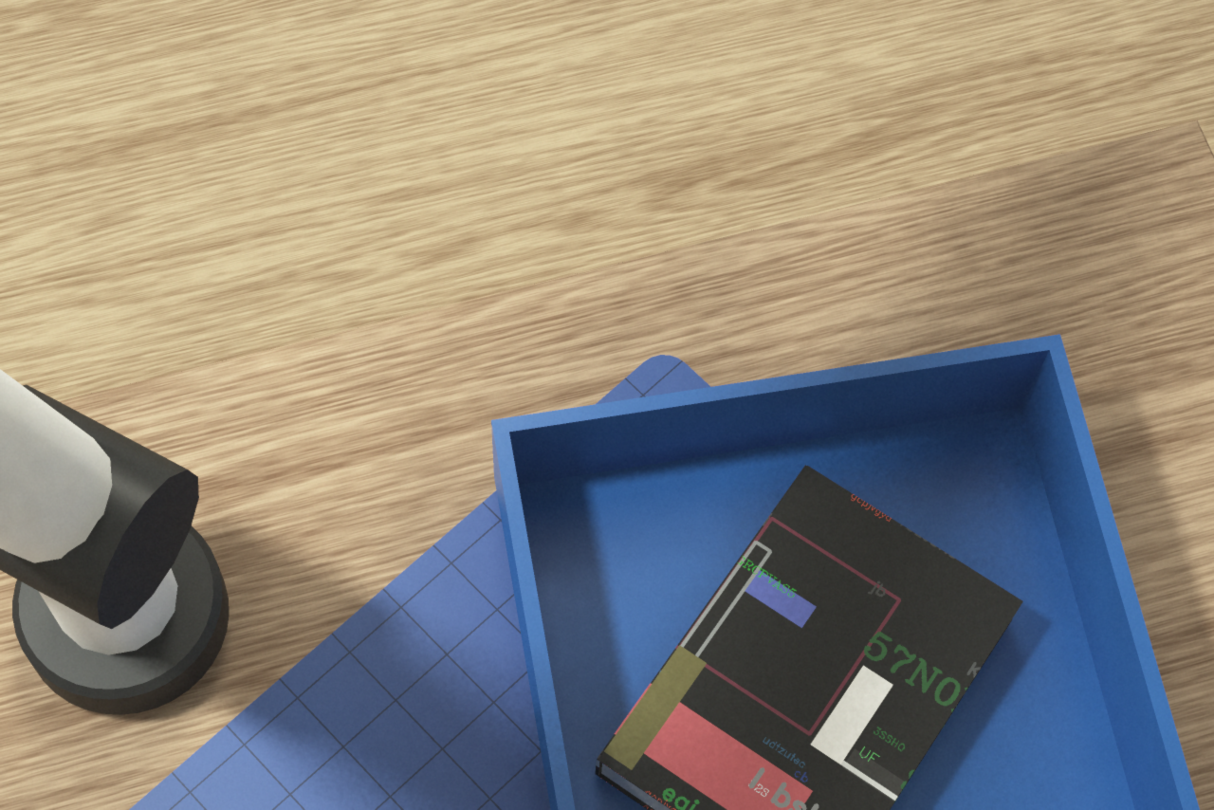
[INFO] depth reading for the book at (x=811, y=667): 1107 mm
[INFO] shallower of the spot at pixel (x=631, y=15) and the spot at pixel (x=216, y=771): the spot at pixel (x=216, y=771)
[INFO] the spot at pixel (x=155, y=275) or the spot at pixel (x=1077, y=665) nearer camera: the spot at pixel (x=1077, y=665)
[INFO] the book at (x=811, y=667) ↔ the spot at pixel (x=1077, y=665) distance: 147 mm
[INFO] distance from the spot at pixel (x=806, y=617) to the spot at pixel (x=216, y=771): 310 mm
